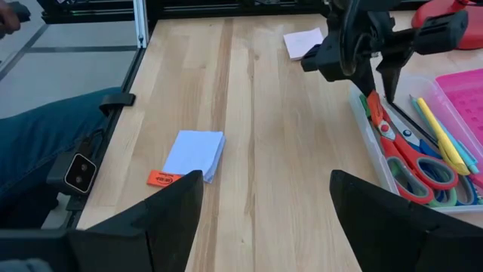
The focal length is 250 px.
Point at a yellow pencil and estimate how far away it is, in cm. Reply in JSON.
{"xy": [450, 154], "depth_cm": 31.7}
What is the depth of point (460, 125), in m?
0.331
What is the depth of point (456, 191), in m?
0.302
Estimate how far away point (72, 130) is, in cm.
63.0
